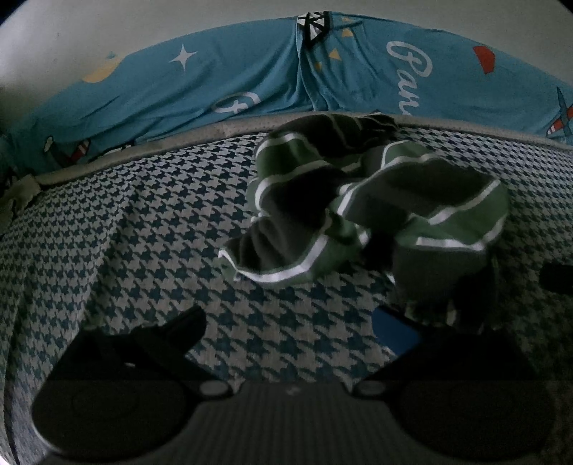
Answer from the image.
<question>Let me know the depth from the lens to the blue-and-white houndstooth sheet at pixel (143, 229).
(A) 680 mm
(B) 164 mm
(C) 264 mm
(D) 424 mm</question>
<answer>(C) 264 mm</answer>
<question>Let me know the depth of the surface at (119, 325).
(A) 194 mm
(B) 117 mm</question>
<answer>(A) 194 mm</answer>
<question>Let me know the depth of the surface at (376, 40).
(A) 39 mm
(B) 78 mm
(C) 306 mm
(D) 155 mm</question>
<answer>(C) 306 mm</answer>
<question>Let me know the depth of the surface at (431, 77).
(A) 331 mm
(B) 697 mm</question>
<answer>(A) 331 mm</answer>
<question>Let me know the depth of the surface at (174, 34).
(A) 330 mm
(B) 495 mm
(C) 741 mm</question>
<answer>(A) 330 mm</answer>
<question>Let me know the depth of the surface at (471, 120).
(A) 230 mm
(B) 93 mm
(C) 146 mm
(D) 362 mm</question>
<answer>(D) 362 mm</answer>
